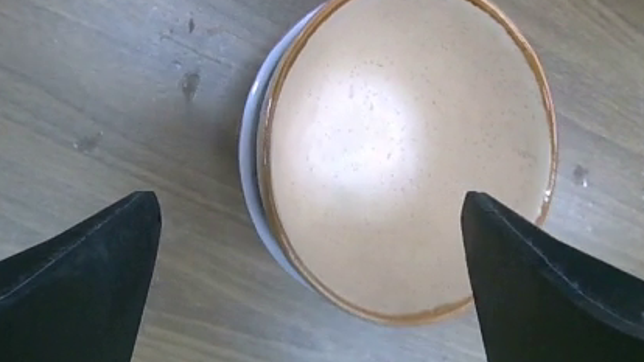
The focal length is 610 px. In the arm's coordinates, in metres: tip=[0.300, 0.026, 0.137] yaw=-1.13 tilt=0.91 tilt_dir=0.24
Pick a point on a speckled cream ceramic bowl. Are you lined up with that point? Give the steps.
Speckled cream ceramic bowl: at (405, 100)
Going straight down, the gripper lands at: (284, 193)
Error right in the image ≈ 0.041 m
Error up in the image ≈ 0.029 m
Image right, in the arm's axes = (cos(yaw), sin(yaw)) = (cos(-1.13), sin(-1.13)) = (0.427, -0.904)
Image up, in the arm's axes = (-sin(yaw), cos(yaw)) = (0.904, 0.427)
Move = error right × image right + error up × image up = 0.041 × (0.427, -0.904) + 0.029 × (0.904, 0.427) = (0.044, -0.025) m
New position = tip + move = (0.300, 0.026) + (0.044, -0.025) = (0.344, 0.001) m
Length of the move = √(0.044² + (-0.025)²) = 0.051 m
Lined up (within 0.02 m)? 0.051 ≥ 0.02, so no
